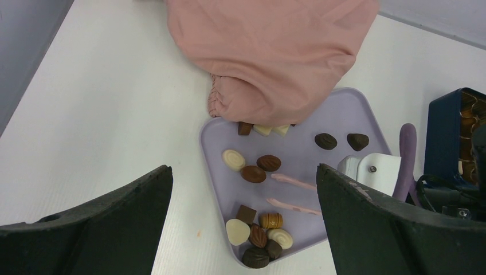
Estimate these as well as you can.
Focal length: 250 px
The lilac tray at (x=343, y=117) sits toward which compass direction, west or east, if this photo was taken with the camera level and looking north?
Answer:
East.
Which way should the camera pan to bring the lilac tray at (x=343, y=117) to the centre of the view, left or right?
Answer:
Right.
